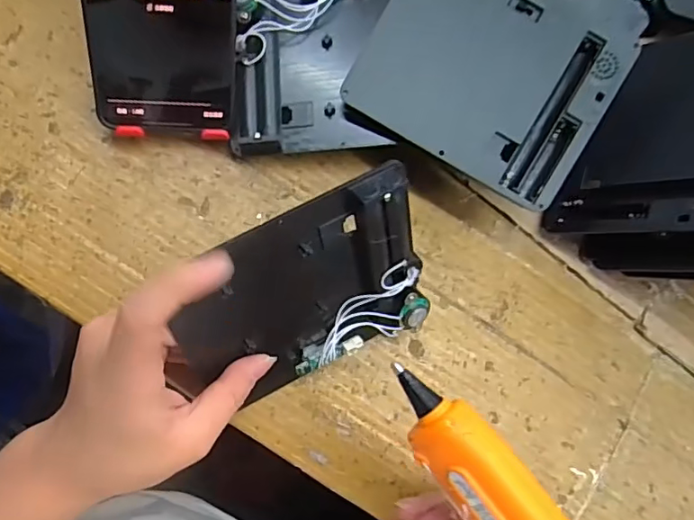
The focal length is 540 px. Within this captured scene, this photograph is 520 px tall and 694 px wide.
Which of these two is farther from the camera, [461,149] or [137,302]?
[461,149]

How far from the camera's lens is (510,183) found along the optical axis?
325 millimetres

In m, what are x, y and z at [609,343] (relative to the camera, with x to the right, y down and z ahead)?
(0.166, 0.055, 0.367)

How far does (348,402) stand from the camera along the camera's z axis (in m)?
0.319

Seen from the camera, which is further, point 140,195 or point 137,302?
point 140,195

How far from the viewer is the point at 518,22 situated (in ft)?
1.059

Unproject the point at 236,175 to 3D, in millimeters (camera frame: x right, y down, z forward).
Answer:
(-70, -52, 330)

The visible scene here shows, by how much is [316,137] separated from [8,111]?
18.5 cm

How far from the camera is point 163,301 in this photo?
20.3cm

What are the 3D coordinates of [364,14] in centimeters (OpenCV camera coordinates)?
(0.8, -14.4, 33.0)

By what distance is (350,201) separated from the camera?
258mm

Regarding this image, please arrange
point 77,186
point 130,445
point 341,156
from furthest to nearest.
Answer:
point 341,156
point 77,186
point 130,445

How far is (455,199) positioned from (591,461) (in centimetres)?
18.4

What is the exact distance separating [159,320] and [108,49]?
513 mm

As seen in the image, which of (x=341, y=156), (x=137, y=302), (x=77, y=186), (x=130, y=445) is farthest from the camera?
(x=341, y=156)

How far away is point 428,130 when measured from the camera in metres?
0.314

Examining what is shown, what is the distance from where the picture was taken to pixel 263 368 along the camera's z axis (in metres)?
0.278

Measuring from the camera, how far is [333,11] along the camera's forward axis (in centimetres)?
32.9

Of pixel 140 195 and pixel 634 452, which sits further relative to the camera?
pixel 634 452

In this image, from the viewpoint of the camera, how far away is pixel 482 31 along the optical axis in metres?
0.317

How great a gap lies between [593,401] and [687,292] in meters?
0.098

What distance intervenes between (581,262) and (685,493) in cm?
15.8

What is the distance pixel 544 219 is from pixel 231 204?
20.0 cm
